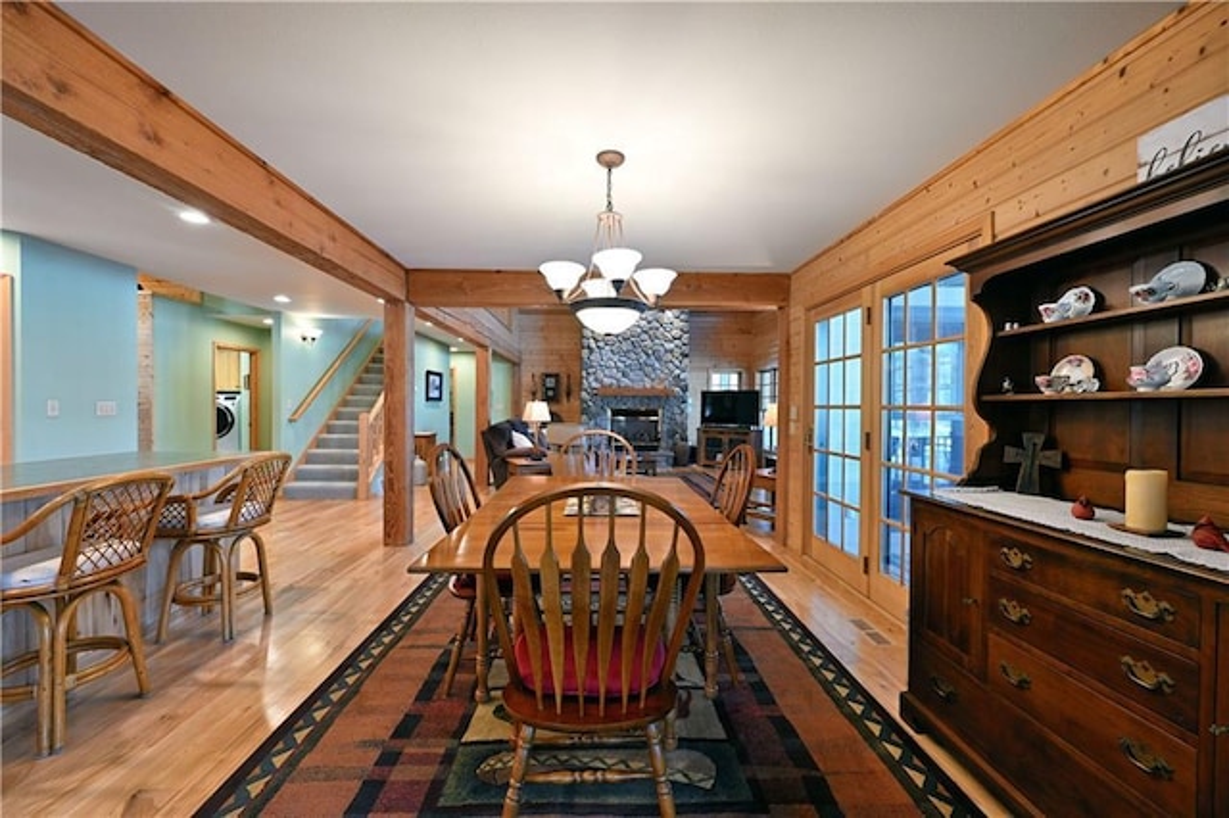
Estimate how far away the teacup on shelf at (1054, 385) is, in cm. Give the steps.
Opposite edges: (1034, 382), (1069, 382)
True size ≈ 11.5 cm
Apparent size = 1069 - 1034 = 35 px
Focal length ≈ 540 px
Depth = focal length · true size / apparent size = 540 · 11.5 / 35 = 177.4 cm
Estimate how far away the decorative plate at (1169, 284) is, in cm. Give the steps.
Opposite edges: (1129, 290), (1208, 273)
True size ≈ 21.5 cm
Apparent size = √((1208 - 1129)² + (290 - 273)²) = 81 px
Depth = focal length · true size / apparent size = 540 · 21.5 / 81 = 143.3 cm
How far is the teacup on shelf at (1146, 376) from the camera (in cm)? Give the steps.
Opposite edges: (1127, 378), (1169, 378)
True size ≈ 11.4 cm
Apparent size = 1169 - 1127 = 42 px
Depth = focal length · true size / apparent size = 540 · 11.4 / 42 = 146.6 cm
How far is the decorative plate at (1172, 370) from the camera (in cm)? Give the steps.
Opposite edges: (1147, 366), (1206, 366)
True size ≈ 15.6 cm
Apparent size = 1206 - 1147 = 59 px
Depth = focal length · true size / apparent size = 540 · 15.6 / 59 = 142.8 cm
